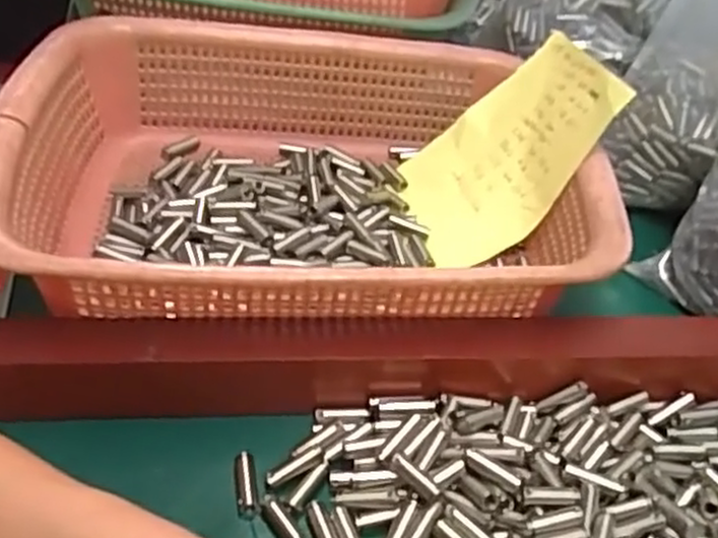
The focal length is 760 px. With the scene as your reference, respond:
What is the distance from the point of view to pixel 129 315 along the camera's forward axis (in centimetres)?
33.7

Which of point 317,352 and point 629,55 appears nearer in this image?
point 317,352

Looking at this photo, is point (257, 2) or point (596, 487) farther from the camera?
point (257, 2)

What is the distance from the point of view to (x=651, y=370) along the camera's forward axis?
35.2 cm

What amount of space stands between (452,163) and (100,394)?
0.249 meters

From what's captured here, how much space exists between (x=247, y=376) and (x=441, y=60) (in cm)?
25.6

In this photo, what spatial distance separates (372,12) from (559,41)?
123 millimetres

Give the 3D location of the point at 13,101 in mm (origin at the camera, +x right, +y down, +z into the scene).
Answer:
(-163, -80, 374)

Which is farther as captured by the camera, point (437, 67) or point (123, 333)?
point (437, 67)

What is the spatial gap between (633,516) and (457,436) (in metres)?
0.077

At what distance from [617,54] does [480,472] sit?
325 millimetres

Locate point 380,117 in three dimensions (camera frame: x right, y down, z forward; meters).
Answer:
(0.014, -0.100, 0.503)

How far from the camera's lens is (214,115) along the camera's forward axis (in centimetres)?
49.0

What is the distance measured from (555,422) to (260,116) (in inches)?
10.74

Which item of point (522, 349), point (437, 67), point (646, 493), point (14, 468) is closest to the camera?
point (14, 468)

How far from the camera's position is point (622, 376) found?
356mm

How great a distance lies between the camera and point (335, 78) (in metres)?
0.483

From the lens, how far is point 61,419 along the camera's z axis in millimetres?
345

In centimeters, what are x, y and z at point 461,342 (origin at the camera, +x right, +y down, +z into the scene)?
(4.6, 3.3, 34.2)

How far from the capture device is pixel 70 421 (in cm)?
34.7

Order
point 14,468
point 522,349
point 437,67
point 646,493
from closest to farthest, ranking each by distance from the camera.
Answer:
point 14,468, point 646,493, point 522,349, point 437,67

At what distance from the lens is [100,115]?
18.22 inches

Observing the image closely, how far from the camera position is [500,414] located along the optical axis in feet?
1.111
